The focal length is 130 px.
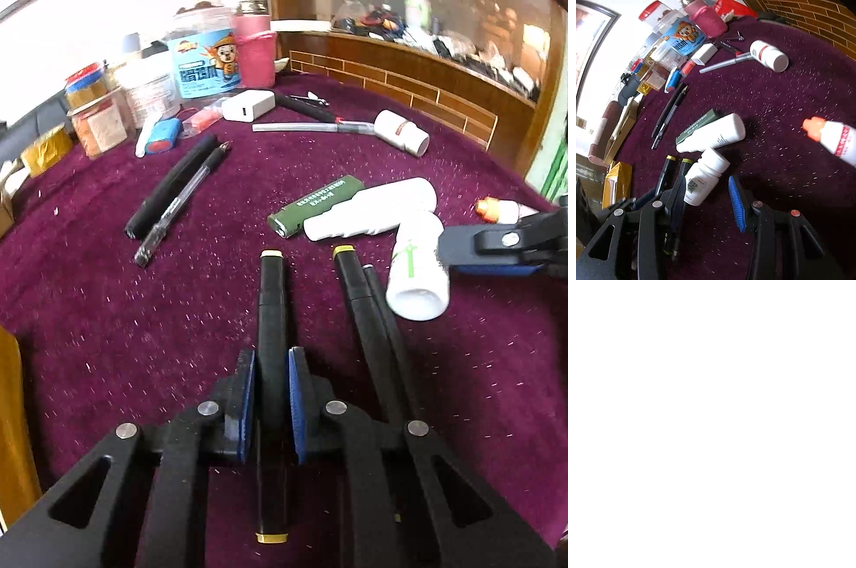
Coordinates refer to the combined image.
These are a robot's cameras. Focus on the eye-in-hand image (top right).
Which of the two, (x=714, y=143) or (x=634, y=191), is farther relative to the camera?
(x=634, y=191)

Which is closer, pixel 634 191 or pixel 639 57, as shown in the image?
pixel 634 191

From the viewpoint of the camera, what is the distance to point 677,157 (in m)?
0.21

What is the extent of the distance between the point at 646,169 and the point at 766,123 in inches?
10.06

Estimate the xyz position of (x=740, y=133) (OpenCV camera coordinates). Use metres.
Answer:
(0.025, -0.006, 0.134)

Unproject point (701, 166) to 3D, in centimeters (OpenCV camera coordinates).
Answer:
(-1.5, 2.6, 13.0)

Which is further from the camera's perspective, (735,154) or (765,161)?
(735,154)

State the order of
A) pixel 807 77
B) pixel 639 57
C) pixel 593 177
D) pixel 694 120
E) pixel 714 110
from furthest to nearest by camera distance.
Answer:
pixel 593 177 → pixel 639 57 → pixel 694 120 → pixel 714 110 → pixel 807 77

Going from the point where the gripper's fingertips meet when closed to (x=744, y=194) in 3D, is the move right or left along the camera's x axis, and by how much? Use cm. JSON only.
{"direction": "right", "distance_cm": 3.0}

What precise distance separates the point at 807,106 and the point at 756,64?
0.370 feet

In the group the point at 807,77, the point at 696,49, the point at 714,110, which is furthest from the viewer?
the point at 696,49

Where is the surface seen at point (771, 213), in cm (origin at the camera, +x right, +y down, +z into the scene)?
(3.5, 4.4, 6.6)

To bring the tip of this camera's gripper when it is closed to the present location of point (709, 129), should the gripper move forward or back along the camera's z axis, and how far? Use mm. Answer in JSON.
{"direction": "forward", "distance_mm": 21}

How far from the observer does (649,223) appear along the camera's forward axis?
0.180 ft

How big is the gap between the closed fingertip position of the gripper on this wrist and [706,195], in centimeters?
1.7

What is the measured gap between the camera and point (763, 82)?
162 millimetres

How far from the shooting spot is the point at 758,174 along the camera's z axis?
12.3cm

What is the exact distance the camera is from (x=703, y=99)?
0.743 feet

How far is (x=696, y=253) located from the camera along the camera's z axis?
117 mm

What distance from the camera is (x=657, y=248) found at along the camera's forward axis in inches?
1.62

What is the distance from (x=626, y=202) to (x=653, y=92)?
1.388 ft

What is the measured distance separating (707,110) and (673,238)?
0.646ft

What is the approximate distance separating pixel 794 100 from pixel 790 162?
0.07 m

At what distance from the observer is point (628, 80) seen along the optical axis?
4.196 feet

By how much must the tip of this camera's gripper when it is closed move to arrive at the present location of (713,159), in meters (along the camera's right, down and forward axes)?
(0.007, -0.023, 0.000)

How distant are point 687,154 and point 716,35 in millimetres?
359

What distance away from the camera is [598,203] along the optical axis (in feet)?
5.86
